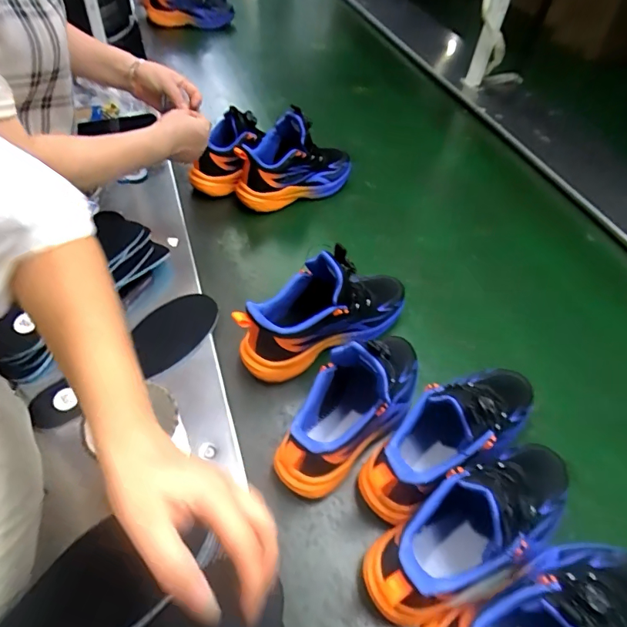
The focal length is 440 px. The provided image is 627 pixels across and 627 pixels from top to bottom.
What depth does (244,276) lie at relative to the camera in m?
0.734

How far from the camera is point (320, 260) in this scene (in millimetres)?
545

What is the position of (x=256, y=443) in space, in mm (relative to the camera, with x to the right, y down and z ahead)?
(-69, 158, 535)

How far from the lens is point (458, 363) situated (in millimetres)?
671

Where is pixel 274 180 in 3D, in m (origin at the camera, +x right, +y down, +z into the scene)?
(-0.070, -0.238, 0.790)

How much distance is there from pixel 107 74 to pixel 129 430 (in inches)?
28.60

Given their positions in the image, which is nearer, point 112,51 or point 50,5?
point 50,5

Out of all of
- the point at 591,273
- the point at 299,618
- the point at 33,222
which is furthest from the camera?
the point at 591,273

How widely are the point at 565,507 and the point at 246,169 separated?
0.696 meters

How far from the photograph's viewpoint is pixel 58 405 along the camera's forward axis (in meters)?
0.521

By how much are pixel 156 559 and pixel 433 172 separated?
1.097 m

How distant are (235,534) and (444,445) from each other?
34.9 cm

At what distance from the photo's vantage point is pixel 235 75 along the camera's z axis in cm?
125.2

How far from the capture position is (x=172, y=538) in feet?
0.783

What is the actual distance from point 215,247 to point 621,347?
700mm

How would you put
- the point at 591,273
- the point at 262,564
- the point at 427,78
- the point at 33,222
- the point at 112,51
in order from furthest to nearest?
the point at 427,78 → the point at 591,273 → the point at 112,51 → the point at 33,222 → the point at 262,564

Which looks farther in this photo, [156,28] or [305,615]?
[156,28]

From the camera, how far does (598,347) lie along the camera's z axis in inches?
28.46

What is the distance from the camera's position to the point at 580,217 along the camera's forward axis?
90.8 centimetres

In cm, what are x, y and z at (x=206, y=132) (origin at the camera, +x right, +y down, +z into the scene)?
(-16.5, -28.0, 67.9)

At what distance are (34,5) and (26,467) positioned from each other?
0.510 m

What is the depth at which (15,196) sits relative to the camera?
0.933 ft

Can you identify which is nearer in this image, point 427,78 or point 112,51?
point 112,51
